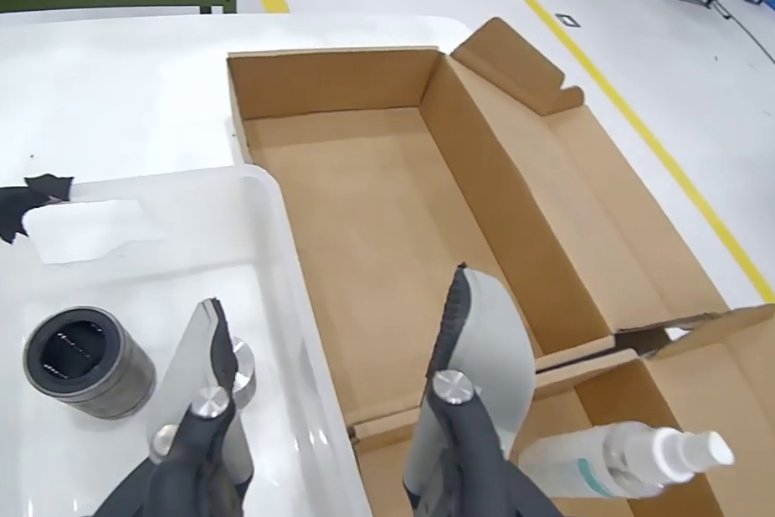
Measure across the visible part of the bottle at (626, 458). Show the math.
Real size: about 4.0 cm
Endpoints: (626, 422), (626, 497)
Size in the image = 497 - 422 = 75 px
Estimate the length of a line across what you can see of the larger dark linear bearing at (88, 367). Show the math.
Real size: about 5.0 cm
Endpoints: (72, 405), (112, 316)
Size in the image = sqrt((112 - 72)^2 + (405 - 316)^2) = 98 px
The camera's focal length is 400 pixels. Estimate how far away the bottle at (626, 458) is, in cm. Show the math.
Distance from the camera = focal length * real size / size in the image = 400 * 4.0 / 75 = 21.3 cm
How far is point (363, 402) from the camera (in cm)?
29.2
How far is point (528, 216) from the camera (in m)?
0.33
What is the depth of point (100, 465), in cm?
25.1
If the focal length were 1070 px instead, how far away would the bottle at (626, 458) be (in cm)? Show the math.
Distance from the camera = focal length * real size / size in the image = 1070 * 4.0 / 75 = 57.1 cm
